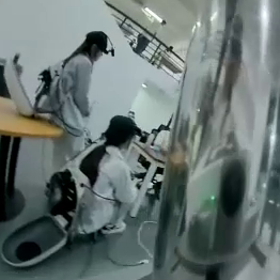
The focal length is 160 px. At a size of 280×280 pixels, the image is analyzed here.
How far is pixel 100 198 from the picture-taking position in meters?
1.108

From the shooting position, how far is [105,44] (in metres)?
1.388

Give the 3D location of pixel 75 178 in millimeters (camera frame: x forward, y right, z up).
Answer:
(1042, -413, -219)

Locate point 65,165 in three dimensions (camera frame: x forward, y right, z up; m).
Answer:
(1.149, -0.514, -0.152)

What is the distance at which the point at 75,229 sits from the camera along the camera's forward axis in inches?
42.71

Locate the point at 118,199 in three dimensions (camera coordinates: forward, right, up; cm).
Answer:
(122.3, -18.4, -43.7)

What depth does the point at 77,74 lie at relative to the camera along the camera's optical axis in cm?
128.3

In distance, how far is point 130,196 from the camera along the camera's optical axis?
1274 mm

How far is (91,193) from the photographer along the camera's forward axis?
3.504 feet

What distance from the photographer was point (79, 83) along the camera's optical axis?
51.68 inches

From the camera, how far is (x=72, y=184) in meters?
1.060

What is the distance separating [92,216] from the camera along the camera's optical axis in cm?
111.5
